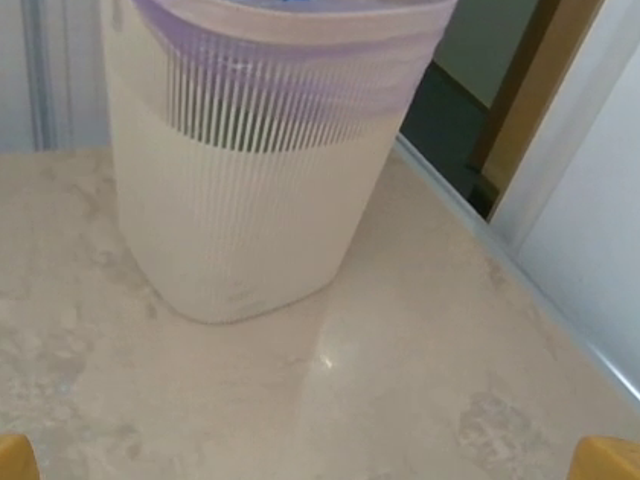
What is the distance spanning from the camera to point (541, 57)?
0.749 m

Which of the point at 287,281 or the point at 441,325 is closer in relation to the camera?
the point at 287,281

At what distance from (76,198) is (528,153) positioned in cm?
55.9

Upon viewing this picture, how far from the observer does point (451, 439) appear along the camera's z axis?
1.685 ft

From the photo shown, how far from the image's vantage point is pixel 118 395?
474 mm

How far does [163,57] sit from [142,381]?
259mm

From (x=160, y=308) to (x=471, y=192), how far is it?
521 mm

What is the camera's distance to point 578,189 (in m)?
0.731

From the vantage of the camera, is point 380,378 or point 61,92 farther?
point 61,92

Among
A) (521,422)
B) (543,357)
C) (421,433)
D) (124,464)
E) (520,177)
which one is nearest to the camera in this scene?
(124,464)

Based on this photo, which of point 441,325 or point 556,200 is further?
point 556,200

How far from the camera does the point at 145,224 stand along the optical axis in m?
0.531

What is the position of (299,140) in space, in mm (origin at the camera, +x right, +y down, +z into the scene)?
(-14, -67, 409)

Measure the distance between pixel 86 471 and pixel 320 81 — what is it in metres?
0.318

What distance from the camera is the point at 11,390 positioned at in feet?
1.494

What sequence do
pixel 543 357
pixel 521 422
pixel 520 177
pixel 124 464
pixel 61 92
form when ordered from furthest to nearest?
pixel 520 177 → pixel 61 92 → pixel 543 357 → pixel 521 422 → pixel 124 464

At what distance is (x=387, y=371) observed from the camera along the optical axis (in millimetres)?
555

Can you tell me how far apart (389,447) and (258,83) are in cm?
31.0

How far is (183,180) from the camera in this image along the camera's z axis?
1.459 ft

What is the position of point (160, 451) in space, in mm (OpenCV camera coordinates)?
(-121, 160, 446)

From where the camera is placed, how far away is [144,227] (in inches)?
21.15

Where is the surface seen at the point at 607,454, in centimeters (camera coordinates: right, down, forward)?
(4.0, 3.0, 8.4)

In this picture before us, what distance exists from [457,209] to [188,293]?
0.403 meters
